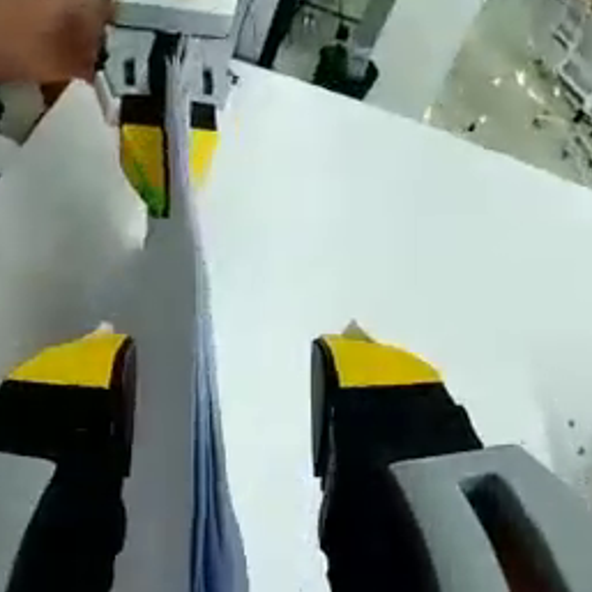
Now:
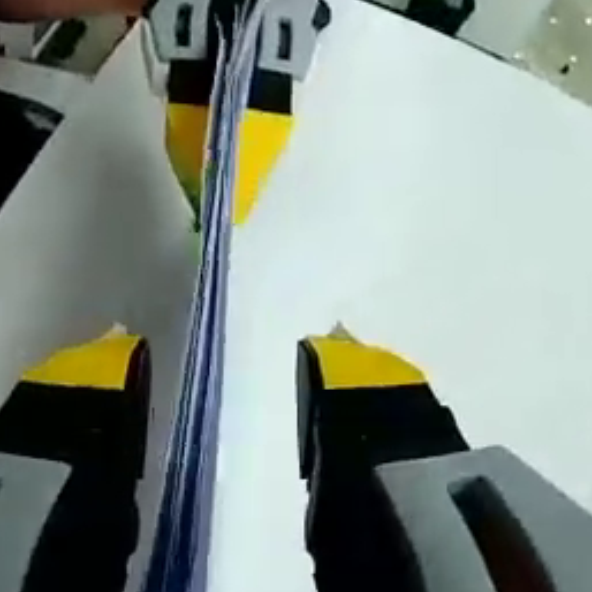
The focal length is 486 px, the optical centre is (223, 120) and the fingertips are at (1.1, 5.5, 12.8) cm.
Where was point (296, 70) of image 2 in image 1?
[217, 103]
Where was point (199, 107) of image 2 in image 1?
[151, 127]
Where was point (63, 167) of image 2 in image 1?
[11, 207]
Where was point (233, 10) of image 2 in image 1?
[161, 68]
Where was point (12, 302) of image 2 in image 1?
out of view
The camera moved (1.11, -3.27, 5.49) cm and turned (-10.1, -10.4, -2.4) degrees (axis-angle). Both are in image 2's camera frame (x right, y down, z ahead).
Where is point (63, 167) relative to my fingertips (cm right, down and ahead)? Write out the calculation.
Match in image 1: (11, 207)
Lens distortion: too large to triangulate
Depth by eye ≈ 35.2 cm
Right of the camera ≈ -12.1 cm
Down from the camera ≈ 3.5 cm
Offset = (right, down, depth) - fingertips = (-12.1, 3.5, 35.2) - (1.1, 5.5, 12.8) = (-13.2, -2.0, 22.4) cm
Between the fingers? no
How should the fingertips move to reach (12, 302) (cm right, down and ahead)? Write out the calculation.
Match in image 1: out of view, so can't triangulate
Depth by eye ≈ 27.6 cm
Right of the camera ≈ -13.6 cm
Down from the camera ≈ 11.7 cm
Offset = (right, down, depth) - fingertips = (-13.6, 11.7, 27.6) - (1.1, 5.5, 12.8) = (-14.7, 6.2, 14.8) cm
Between the fingers? no
